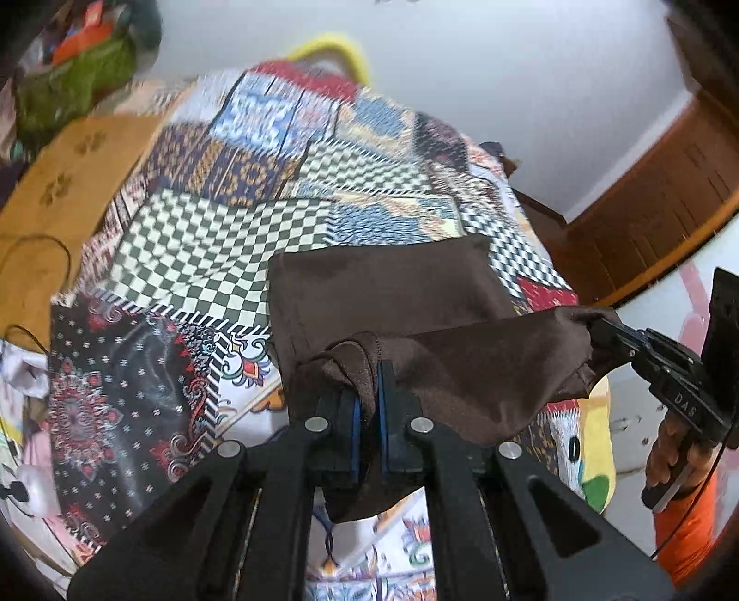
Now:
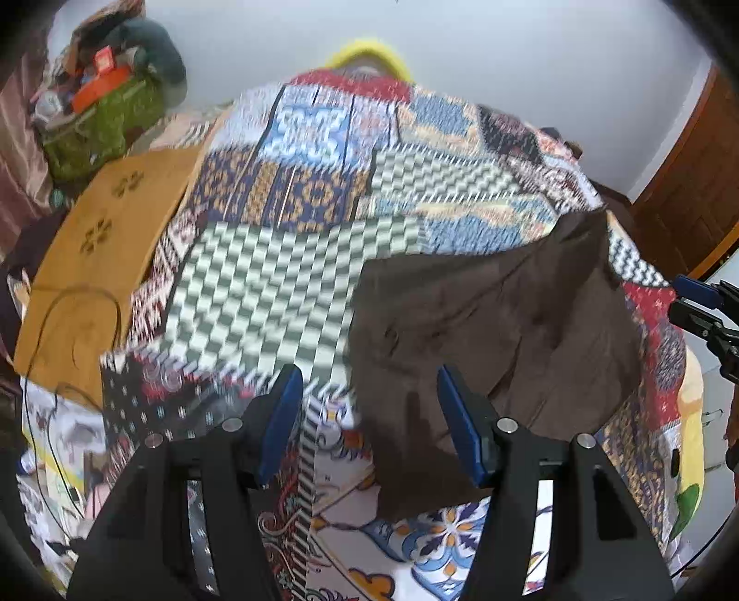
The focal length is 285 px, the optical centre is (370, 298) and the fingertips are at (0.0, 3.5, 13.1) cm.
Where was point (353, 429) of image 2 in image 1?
[251, 360]
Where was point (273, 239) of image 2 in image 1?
[209, 208]
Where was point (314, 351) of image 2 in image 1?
[228, 299]
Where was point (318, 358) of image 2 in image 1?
[230, 304]
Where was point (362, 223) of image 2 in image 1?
[284, 203]
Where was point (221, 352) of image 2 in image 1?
[155, 295]
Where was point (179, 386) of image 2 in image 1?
[119, 319]
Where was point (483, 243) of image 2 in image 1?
[380, 228]
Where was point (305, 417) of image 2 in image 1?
[214, 349]
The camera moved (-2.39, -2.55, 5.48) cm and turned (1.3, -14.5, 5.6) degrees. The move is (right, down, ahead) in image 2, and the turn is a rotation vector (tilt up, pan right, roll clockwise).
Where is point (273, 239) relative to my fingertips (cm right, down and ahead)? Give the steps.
Same point in image 1: (209, 208)
Lens distortion: too large to triangulate
Depth by eye ≈ 32.0 cm
Right of the camera ≈ -11.5 cm
Down from the camera ≈ -7.1 cm
From the fingertips = (right, down, depth) - fingertips = (-11.5, -7.1, 32.0) - (0.0, 3.5, 13.1) = (-11.5, -10.6, 18.9) cm
Would the fingertips close on that exact spot? no
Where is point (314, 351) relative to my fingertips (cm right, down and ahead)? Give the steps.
Same point in image 1: (228, 299)
Lens distortion: small
With the camera's turn undone = (228, 299) rotated by (-1.3, 14.5, -5.6) degrees = (310, 314)
Parallax in y = 314 - 351 = -37 px
Pixels from centre = 314 - 298 = 16 px
Depth = (focal length · move down - pixels from centre · move ahead) / parallax = (285 · (-2.55) - 16 · 5.48) / (-37) = (-726.75 - 87.68) / (-37) = -814.43 / (-37) = 22.0 cm
Right of the camera = (x - centre x) · depth / focal length = (314 - 370) · 22.0 / 285 = -4.3 cm
Down from the camera = (y - centre y) · depth / focal length = (351 - 298) · 22.0 / 285 = 4.1 cm
From the fingertips = (right, down, depth) - fingertips = (-4.3, 4.1, 22.0) - (0.0, 3.5, 13.1) = (-4.3, 0.6, 8.9) cm
Would the fingertips close on that exact spot? no
